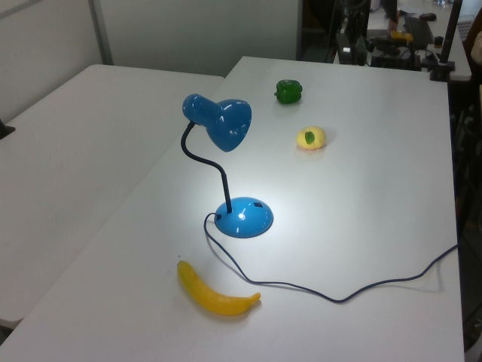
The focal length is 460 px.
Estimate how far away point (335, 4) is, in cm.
100.7
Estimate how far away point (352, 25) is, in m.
1.019
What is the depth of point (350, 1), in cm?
97.4
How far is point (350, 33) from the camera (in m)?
1.043
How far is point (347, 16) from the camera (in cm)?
99.4
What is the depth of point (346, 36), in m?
1.000
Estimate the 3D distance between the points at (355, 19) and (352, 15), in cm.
1.8
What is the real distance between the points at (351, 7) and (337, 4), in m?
0.035
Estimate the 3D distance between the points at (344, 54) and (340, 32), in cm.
8.4
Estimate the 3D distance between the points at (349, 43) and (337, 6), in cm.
8.3
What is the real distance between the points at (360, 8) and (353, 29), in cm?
5.3
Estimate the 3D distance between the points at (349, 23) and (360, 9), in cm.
3.5
